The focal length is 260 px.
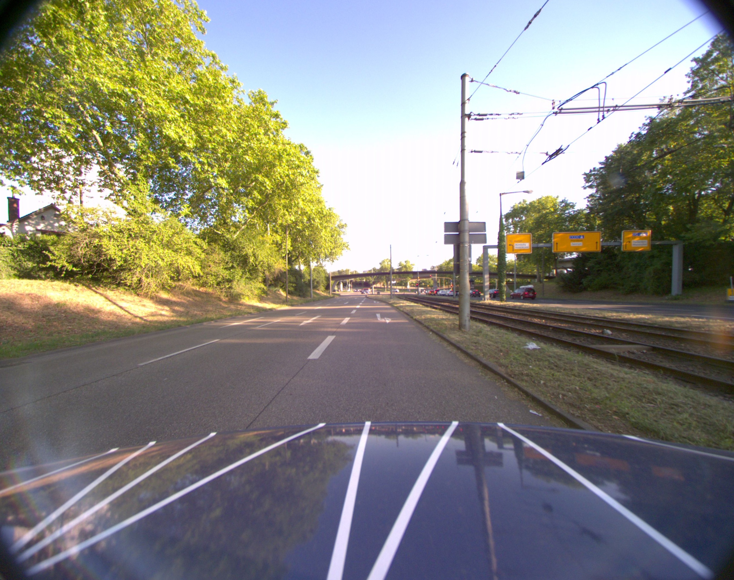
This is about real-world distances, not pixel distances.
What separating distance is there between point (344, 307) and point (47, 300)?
18.2 m

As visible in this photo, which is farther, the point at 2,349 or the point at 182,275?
the point at 182,275

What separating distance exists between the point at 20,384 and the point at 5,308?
825cm

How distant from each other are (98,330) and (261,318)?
762 cm

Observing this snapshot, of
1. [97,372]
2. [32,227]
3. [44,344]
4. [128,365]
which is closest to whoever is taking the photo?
[97,372]

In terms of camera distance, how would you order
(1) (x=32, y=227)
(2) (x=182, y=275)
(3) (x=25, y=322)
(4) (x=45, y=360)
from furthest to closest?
(1) (x=32, y=227)
(2) (x=182, y=275)
(3) (x=25, y=322)
(4) (x=45, y=360)

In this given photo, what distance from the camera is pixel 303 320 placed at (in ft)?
50.2

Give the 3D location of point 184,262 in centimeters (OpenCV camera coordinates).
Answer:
(-1088, -182, 1522)

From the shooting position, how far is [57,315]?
35.4 ft

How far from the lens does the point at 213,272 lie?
2328cm

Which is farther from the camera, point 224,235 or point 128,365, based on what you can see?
point 224,235

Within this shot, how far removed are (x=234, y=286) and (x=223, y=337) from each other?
1515 centimetres

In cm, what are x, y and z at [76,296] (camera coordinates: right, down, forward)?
(-1463, 17, 1292)

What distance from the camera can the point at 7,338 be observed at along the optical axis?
823cm

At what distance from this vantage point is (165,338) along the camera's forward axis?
33.5ft

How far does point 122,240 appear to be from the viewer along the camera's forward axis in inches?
571

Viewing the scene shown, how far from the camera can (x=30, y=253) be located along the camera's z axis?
15279 millimetres

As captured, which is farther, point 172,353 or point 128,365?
point 172,353

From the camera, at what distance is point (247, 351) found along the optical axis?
7.56 meters

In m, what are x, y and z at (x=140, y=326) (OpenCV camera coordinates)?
(-10.61, 1.59, 12.02)

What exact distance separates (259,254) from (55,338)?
16.6 metres

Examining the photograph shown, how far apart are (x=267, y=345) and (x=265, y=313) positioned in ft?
44.2

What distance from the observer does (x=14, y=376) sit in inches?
228
